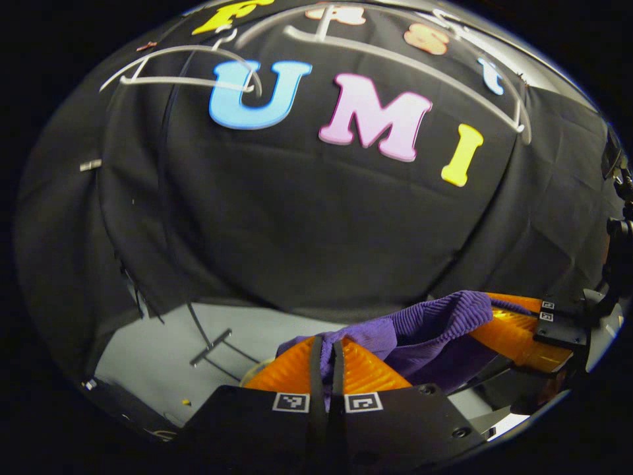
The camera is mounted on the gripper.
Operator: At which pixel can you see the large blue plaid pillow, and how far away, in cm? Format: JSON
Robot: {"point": null, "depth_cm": null}
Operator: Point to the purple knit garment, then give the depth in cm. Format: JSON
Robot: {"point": [425, 330], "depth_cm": 14.9}
